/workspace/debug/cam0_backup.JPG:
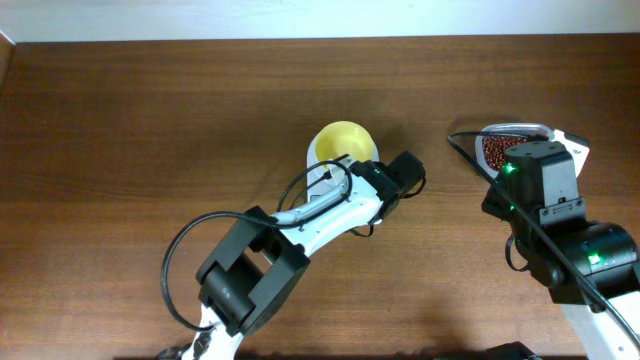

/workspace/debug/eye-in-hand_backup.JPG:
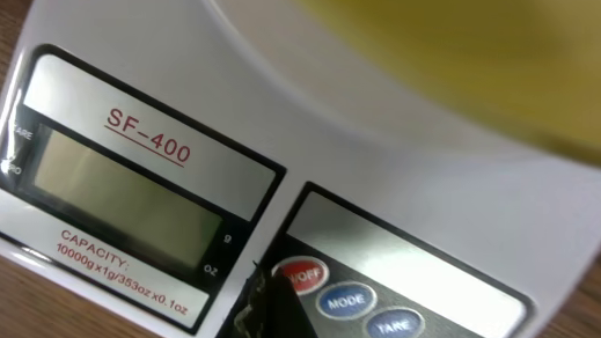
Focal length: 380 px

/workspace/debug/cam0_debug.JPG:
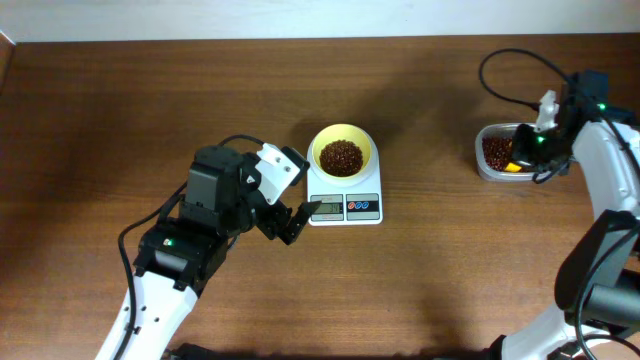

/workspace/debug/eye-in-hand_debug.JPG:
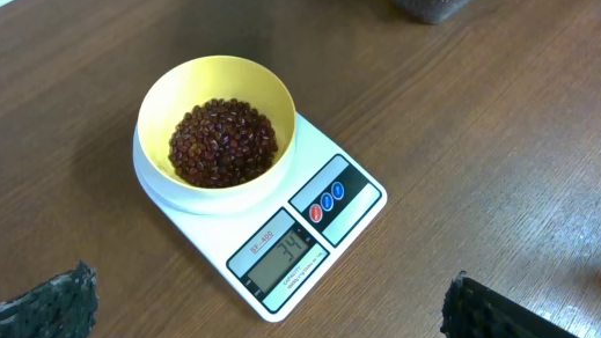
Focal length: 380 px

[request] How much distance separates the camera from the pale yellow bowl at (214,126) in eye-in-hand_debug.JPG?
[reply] Roughly 316 millimeters from the viewpoint.
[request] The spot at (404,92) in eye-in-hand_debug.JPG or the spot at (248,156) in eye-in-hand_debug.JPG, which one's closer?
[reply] The spot at (248,156) in eye-in-hand_debug.JPG is closer.
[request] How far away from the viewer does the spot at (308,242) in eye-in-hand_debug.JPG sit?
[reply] Estimated at 315 millimeters.
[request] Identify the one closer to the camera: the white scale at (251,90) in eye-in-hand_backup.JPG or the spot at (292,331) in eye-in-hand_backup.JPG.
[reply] Pretty sure it's the spot at (292,331) in eye-in-hand_backup.JPG.
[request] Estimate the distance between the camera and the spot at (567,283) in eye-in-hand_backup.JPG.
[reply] Close to 100 millimeters.
